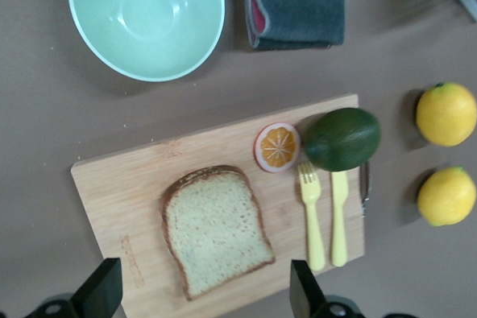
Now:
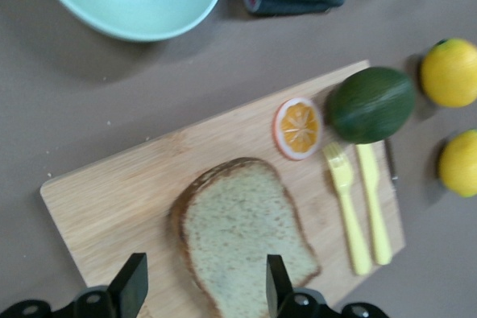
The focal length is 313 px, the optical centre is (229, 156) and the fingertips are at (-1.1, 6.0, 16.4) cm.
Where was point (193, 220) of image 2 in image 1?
[173, 208]
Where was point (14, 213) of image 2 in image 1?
[53, 180]
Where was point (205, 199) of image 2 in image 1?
[185, 194]
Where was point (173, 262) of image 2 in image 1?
[157, 233]
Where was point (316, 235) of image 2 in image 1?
[279, 232]
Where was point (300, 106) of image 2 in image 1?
[281, 130]
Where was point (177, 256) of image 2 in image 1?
[160, 229]
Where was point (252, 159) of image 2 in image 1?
[229, 169]
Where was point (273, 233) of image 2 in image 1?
[237, 226]
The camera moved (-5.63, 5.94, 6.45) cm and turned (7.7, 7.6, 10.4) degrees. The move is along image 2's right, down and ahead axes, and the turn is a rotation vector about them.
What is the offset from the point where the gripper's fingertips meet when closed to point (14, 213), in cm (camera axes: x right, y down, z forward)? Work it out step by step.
In image 1: (53, 180)
Lens distortion: small
Corrected for the turn = (53, 180) rotated by (-7.7, -7.6, -10.4) degrees = (0, 267)
Shift in y = 267 - 213 = 54 px
Pixels from centre = 267 - 156 = 111 px
Depth = (focal length × move down - pixels from centre × move ahead) / shift = (313 × 5.94 - 111 × 6.45) / 54 = (1859.22 - 715.95) / 54 = 1143.27 / 54 = 21.2 cm
Right of the camera ≈ -14.8 cm
Down from the camera ≈ 3.9 cm
Offset = (right, down, depth) - fingertips = (-14.8, 3.9, 21.2) - (-1.1, 6.0, 16.4) = (-13.7, -2.1, 4.8) cm
Between the fingers? no
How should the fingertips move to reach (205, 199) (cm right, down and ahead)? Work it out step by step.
In image 1: (185, 194)
Lens distortion: small
Corrected for the turn = (185, 194) rotated by (-7.7, -7.6, -10.4) degrees = (152, 251)
Shift in x = 152 - 205 = -53 px
Pixels from centre = 152 - 229 = -77 px
Depth = (focal length × move right - pixels from centre × move ahead) / shift = (313 × (-5.63) - (-77) × 6.45) / (-53) = (-1762.19 - (-496.65)) / (-53) = -1265.54 / (-53) = 23.9 cm
Right of the camera = (x - centre x) × depth / focal length = (205 - 229) × 23.9 / 313 = -1.8 cm
Down from the camera = (y - centre y) × depth / focal length = (199 - 156) × 23.9 / 313 = 3.3 cm
Offset = (right, down, depth) - fingertips = (-1.8, 3.3, 23.9) - (-1.1, 6.0, 16.4) = (-0.7, -2.7, 7.5) cm
Between the fingers? no
